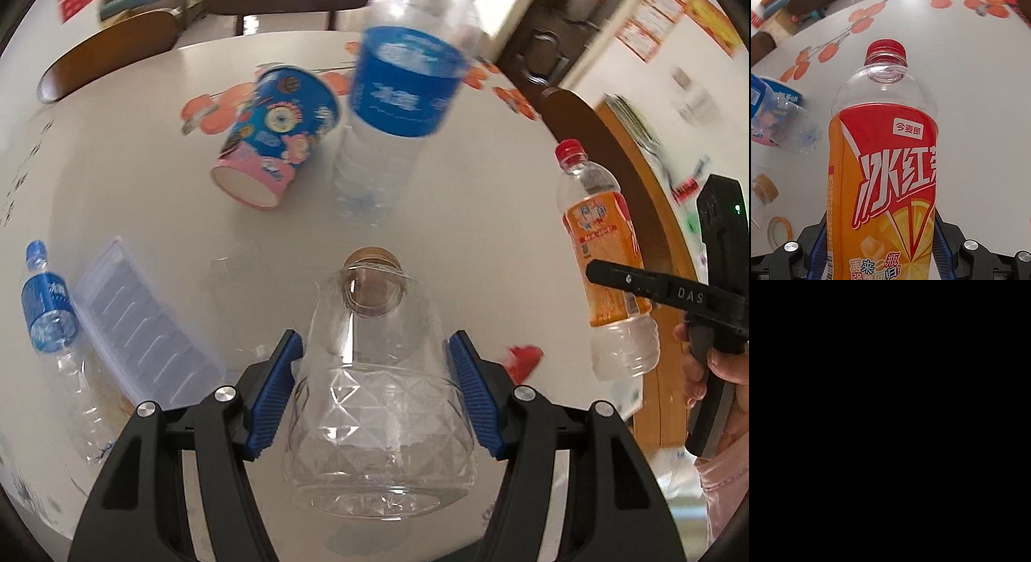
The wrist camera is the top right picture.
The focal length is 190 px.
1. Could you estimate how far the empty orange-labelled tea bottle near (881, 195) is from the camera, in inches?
3.0 in
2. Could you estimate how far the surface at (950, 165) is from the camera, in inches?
8.1 in
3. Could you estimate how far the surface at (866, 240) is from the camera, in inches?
2.9 in
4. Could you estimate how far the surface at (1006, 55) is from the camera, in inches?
9.2 in
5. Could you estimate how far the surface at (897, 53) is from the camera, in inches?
4.8 in
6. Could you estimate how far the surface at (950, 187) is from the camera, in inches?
7.7 in
